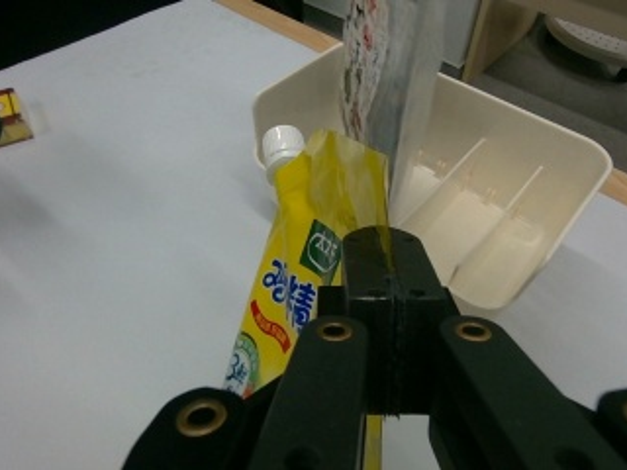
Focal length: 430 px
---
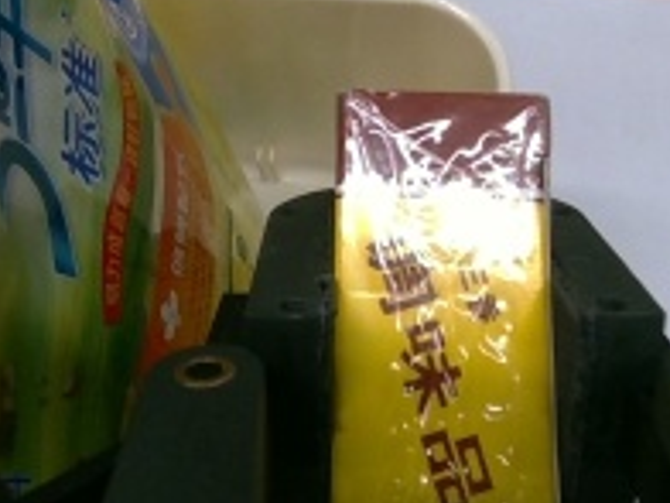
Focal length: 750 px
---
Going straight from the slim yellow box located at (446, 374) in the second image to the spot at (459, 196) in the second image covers 2 cm.
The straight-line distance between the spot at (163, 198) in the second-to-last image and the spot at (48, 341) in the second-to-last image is 14 cm.
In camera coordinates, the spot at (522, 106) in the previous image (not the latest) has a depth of 143 cm.
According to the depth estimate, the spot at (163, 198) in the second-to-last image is 38 cm from the camera.
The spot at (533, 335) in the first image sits 29 cm from the camera.
